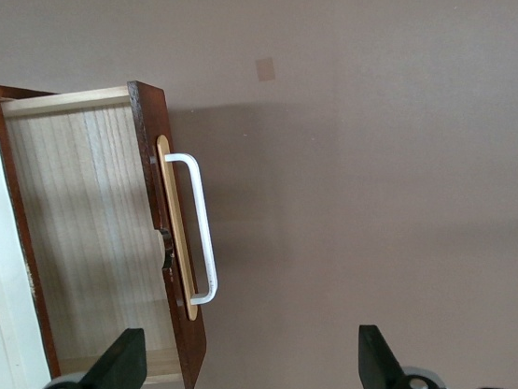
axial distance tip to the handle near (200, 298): 22.0 cm.
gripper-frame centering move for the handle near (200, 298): Left by 7.0 cm / down by 9.5 cm.
